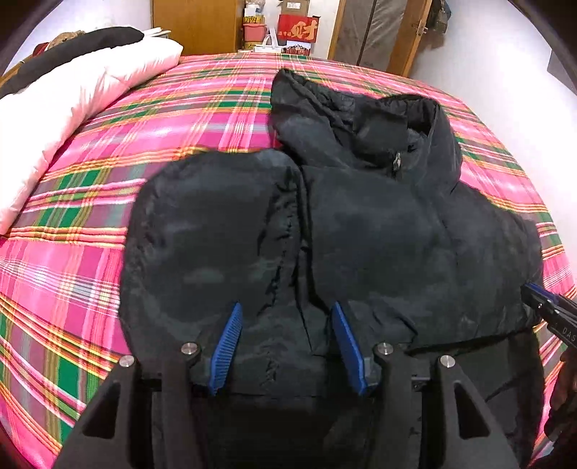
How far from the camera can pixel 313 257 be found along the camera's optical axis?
0.394 feet

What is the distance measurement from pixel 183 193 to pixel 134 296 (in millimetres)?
75

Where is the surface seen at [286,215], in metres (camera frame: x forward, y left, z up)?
(0.132, -0.001, 0.019)

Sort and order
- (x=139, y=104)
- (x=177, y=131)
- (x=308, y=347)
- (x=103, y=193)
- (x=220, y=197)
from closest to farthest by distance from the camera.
(x=308, y=347)
(x=220, y=197)
(x=103, y=193)
(x=177, y=131)
(x=139, y=104)

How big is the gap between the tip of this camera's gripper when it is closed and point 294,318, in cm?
1.7

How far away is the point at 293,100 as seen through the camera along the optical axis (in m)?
0.248

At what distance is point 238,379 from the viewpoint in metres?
0.097

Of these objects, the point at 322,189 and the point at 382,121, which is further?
the point at 382,121

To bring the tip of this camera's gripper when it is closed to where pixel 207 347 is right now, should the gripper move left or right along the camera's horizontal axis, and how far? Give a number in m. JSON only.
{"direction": "left", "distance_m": 0.029}

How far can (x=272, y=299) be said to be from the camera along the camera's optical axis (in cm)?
11.9

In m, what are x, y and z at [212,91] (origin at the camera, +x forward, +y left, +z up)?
(0.399, 0.169, 0.362)

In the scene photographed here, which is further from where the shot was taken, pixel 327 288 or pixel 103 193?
pixel 103 193

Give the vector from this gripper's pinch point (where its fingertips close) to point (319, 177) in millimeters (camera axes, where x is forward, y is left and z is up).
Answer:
(13, -24, 82)

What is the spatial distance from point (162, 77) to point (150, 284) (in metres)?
0.801

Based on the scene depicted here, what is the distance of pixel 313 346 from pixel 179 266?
0.087 meters

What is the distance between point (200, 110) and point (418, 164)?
37.2cm

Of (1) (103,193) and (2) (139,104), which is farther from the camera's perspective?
(2) (139,104)

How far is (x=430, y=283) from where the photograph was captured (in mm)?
138

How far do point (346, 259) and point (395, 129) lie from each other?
22.6 centimetres

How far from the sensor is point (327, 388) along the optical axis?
10.6 centimetres

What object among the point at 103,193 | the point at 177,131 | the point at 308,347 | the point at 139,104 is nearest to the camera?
the point at 308,347

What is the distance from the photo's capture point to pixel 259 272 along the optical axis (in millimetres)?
120

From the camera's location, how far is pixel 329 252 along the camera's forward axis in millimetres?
122

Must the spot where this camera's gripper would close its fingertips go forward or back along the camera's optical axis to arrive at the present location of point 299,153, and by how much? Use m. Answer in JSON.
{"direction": "forward", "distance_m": 0.073}

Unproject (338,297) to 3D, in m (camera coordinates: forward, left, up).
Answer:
(0.117, -0.029, -0.028)

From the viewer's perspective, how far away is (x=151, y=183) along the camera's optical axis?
147mm

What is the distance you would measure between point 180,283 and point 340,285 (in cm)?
8.9
